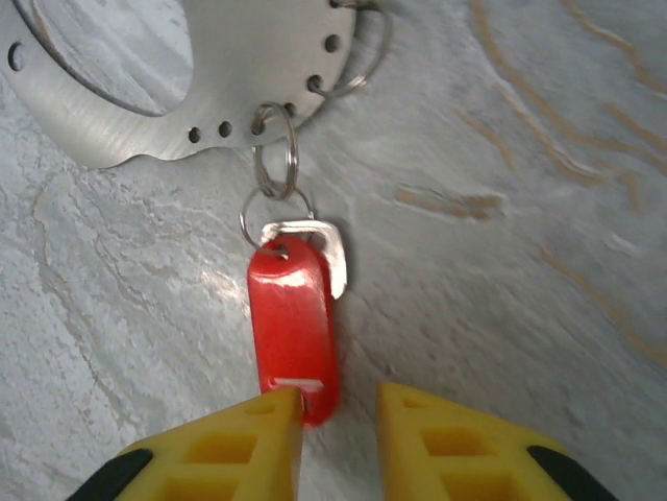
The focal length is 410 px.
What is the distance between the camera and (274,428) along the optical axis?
2.84 inches

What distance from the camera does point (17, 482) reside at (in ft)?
0.466

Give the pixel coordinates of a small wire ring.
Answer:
[295, 157]

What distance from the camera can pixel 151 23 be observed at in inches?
4.52

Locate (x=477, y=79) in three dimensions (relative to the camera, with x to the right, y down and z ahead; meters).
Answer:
(0.032, -0.038, 0.089)

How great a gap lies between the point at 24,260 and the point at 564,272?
0.161 metres

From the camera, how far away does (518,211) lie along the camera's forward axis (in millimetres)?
88

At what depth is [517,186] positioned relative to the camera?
88 millimetres

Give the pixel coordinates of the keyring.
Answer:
(293, 313)

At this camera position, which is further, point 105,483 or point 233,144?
point 233,144

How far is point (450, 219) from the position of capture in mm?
93

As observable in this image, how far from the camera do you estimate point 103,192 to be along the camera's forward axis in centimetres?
12.3

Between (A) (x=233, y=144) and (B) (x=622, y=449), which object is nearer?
(B) (x=622, y=449)

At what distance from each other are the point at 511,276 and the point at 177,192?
90mm

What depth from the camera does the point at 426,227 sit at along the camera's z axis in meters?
0.094

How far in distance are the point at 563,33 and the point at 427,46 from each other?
2.8cm

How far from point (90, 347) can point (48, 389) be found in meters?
0.025

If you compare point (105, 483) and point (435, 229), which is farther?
point (435, 229)

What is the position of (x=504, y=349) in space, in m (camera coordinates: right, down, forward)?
(0.038, 0.022, 0.090)
